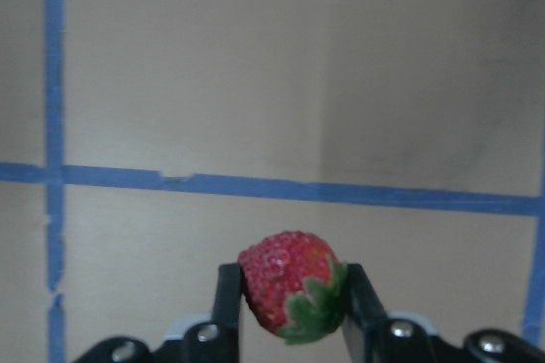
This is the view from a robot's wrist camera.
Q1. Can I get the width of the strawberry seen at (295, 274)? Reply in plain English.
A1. That'd be about 3.1 centimetres.

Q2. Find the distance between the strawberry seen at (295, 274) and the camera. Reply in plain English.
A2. 13.4 centimetres from the camera.

